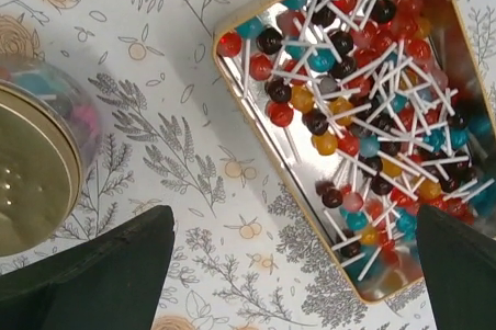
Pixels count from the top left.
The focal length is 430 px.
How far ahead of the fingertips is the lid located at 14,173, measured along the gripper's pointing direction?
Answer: 3.1 centimeters.
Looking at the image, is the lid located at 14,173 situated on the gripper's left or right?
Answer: Left.
